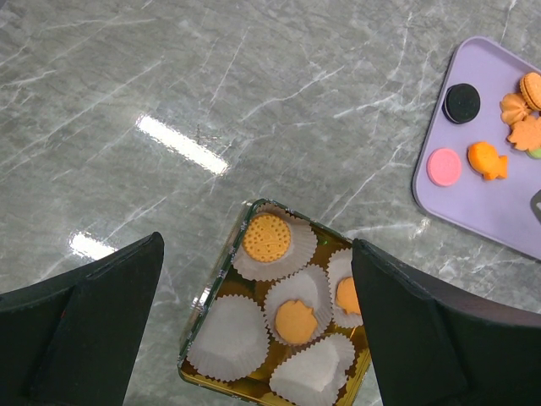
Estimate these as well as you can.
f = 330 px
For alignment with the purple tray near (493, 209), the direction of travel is right.
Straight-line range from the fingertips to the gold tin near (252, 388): 23.2 cm.
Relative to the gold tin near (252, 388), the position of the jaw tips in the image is higher.
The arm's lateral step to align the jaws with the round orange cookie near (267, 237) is 0.3 cm right.
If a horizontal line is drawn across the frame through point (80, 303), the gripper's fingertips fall above it.
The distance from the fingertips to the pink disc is 32.1 cm.
